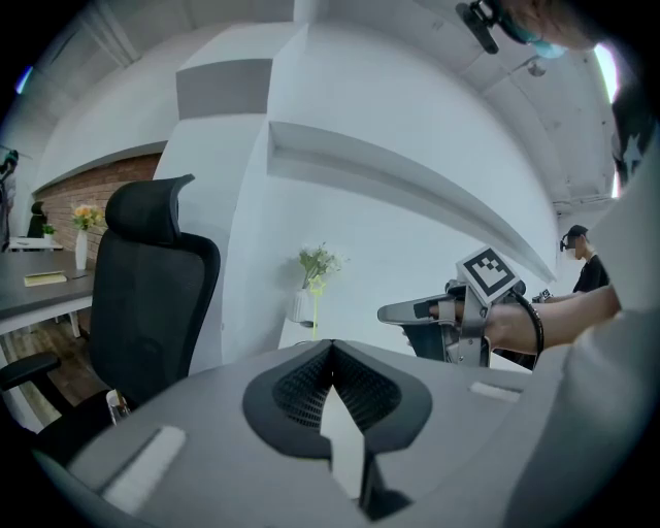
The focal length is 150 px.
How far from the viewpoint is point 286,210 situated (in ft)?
2.006

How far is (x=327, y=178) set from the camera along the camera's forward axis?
635 millimetres

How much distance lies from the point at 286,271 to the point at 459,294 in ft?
1.875

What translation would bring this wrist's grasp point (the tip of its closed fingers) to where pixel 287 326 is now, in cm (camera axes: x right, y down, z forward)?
(-15.8, 16.8, 40.3)

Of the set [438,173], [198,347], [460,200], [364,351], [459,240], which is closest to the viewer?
[364,351]

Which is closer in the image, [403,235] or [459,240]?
[403,235]

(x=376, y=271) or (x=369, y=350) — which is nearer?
(x=369, y=350)

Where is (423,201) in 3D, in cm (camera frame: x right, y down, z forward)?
(49.7, -32.9, 72.6)

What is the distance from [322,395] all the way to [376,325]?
66.7cm

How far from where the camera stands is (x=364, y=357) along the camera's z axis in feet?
0.260

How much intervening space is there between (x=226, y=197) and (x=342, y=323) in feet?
2.126

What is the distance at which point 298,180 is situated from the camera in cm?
61.5

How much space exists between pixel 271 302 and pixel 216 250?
1.303 ft

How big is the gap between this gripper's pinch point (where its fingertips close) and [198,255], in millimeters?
317

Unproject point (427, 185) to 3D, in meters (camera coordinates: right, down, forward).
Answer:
(0.501, -0.403, 0.677)

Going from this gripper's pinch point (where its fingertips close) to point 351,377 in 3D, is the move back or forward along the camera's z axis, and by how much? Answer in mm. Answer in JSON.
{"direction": "back", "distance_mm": 29}

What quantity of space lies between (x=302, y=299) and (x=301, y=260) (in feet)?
0.474

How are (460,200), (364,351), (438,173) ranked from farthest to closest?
(460,200)
(438,173)
(364,351)

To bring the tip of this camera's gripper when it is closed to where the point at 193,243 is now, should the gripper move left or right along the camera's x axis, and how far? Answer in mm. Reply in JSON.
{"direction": "left", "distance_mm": 287}

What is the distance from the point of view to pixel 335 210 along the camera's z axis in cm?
64.7

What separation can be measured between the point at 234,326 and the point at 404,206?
3.013 ft

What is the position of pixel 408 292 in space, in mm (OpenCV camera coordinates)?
(395, 147, 726)

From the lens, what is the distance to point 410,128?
521mm

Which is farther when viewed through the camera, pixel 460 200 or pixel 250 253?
pixel 460 200

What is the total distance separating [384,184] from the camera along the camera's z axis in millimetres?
682

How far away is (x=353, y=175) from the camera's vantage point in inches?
25.78

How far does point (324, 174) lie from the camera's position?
2.074ft
